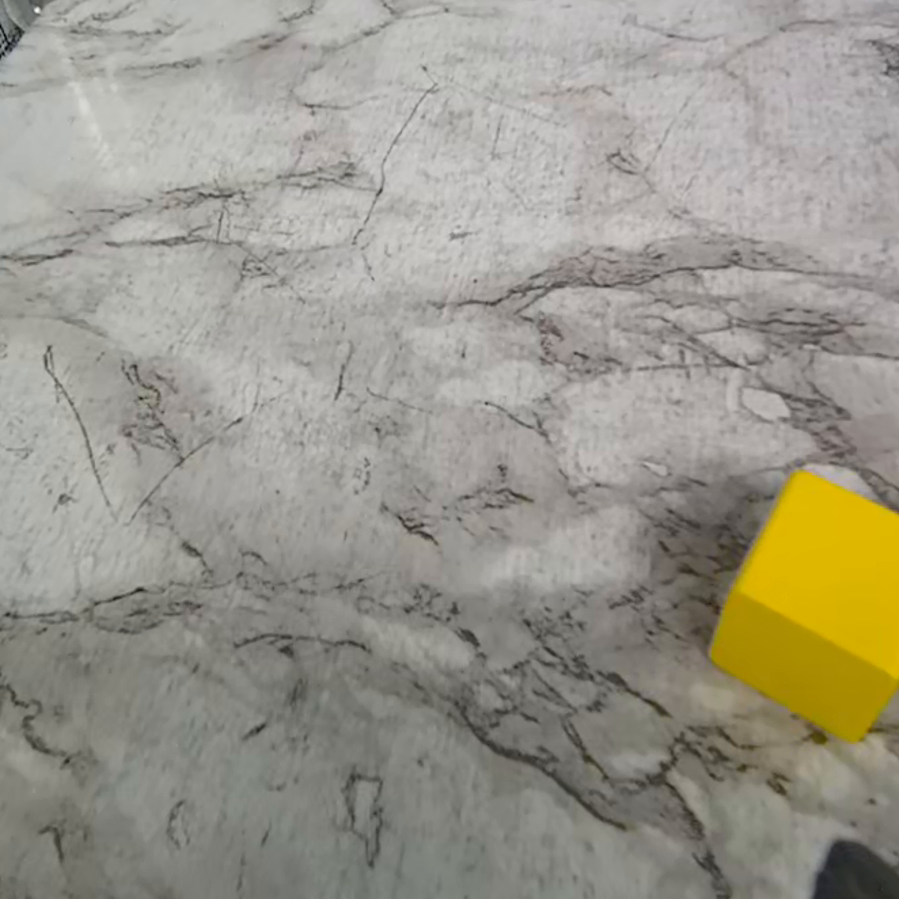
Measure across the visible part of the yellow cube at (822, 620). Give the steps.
Actual size ≈ 4.0 cm
Opposite edges: (782, 705), (879, 504)
Size in pixels = sqrt((879 - 782)^2 + (705 - 504)^2) = 223 px
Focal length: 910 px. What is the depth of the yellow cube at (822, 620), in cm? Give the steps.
Distance from the camera = focal length * actual size / size in pixels = 910 * 4.0 / 223 = 16.3 cm
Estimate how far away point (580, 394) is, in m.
0.23
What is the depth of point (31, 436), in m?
0.24
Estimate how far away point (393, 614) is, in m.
0.20
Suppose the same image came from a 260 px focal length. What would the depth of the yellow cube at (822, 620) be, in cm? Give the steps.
Distance from the camera = focal length * actual size / size in pixels = 260 * 4.0 / 223 = 4.7 cm
